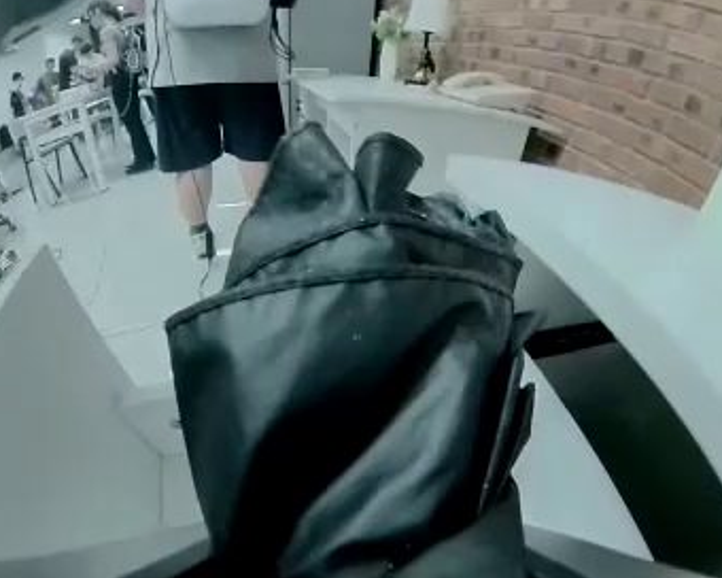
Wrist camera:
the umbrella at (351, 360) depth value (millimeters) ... 64
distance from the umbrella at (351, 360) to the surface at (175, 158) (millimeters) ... 1438
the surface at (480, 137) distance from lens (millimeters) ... 766
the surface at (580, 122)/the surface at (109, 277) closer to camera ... surface at (580, 122)
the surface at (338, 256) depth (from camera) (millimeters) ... 72
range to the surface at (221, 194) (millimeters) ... 2019
